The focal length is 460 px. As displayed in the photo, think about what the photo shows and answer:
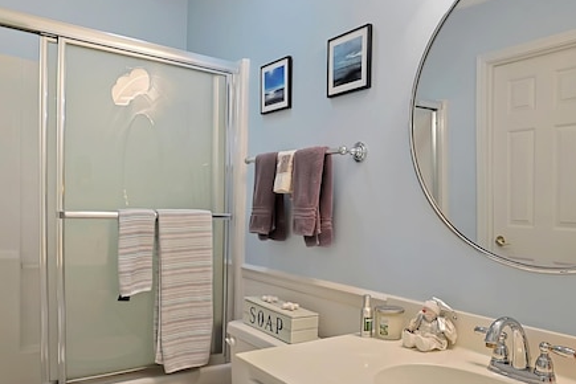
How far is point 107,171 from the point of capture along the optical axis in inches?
72.1

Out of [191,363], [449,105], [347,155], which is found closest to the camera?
[449,105]

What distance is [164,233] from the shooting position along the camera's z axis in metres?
1.87

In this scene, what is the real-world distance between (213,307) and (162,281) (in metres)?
0.33

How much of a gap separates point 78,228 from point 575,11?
1.72 meters

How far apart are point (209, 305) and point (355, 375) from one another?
1.10 m

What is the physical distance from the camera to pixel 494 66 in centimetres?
120

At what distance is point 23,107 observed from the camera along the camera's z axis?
215 cm

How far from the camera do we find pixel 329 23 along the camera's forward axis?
171cm

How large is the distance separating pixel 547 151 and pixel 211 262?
1.38 meters

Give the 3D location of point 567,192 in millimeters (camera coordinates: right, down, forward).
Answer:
(634, 2, 1060)

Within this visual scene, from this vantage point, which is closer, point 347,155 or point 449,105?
point 449,105

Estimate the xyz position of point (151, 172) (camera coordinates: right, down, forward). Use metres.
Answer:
(-0.59, -0.08, 1.94)

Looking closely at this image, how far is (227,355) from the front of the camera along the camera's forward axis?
2.10m

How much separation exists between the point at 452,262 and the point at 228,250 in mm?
1144

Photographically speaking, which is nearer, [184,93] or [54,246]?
[54,246]

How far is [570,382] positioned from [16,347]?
2114 mm

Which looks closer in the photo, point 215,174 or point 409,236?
point 409,236

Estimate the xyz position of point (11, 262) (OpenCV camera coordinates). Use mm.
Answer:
(-1300, 333, 2096)

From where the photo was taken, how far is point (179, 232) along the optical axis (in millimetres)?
1914

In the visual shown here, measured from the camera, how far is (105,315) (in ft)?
6.08

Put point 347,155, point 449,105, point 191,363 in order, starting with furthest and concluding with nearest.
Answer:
point 191,363 → point 347,155 → point 449,105

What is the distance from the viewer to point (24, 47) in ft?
7.15
